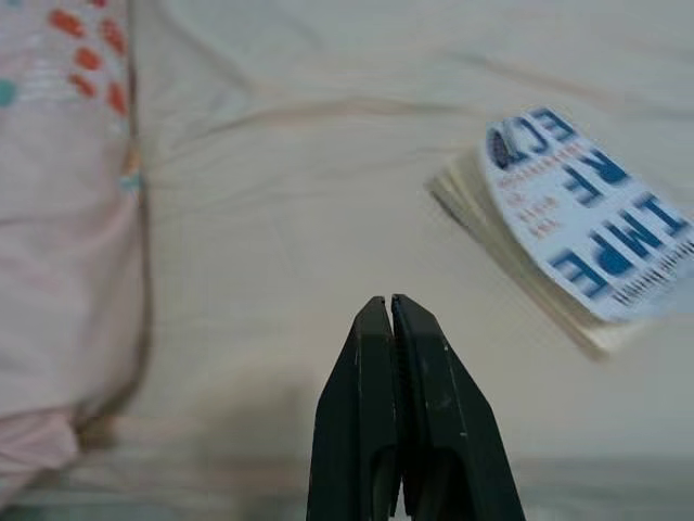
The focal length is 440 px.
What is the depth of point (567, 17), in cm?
50.1
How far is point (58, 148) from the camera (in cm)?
30.8
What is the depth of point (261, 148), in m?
0.441
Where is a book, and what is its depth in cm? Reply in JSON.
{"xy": [574, 233], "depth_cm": 33.8}
